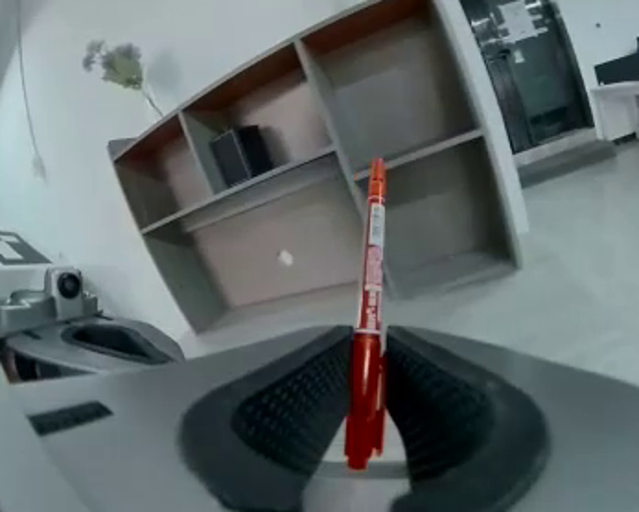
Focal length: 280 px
1. farther from camera: the spot at pixel (118, 284) than the spot at pixel (575, 46)?
1: Yes
2: No
2
2. depth of the spot at pixel (243, 321)
1: 41.5 cm
2: 72.9 cm
3: 23.6 cm
4: 13.4 cm
2
3. Let me know the depth of the red pen near (371, 275).
1: 7.1 cm
2: 12.2 cm
2
4. Please identify which of the spot at pixel (201, 124) and the spot at pixel (606, 135) is nearest the camera.
1: the spot at pixel (201, 124)
2: the spot at pixel (606, 135)
1
5. Depth reading at the spot at pixel (590, 67)?
1: 344.0 cm
2: 166.4 cm
3: 711.5 cm
4: 1471.4 cm
2
6. What depth does the camera see the spot at pixel (264, 113) at?
1: 37.5 cm
2: 56.8 cm
2
